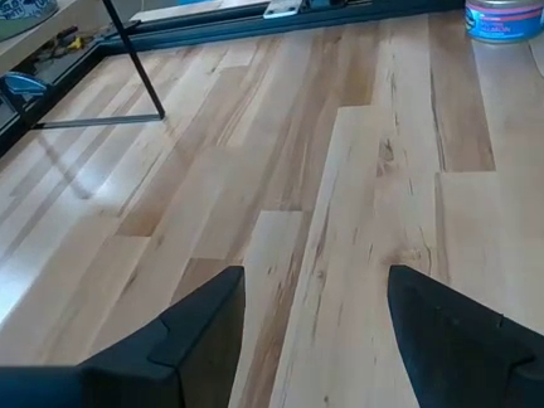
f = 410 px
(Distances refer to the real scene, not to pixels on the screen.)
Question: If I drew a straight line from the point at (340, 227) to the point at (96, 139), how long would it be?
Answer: 33.5 centimeters

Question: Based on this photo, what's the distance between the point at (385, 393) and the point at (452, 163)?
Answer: 18.8 centimeters

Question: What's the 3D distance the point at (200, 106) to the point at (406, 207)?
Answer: 28.6 centimeters

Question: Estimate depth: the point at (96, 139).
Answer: 48.9 centimeters

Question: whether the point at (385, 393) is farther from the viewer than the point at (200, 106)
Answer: no

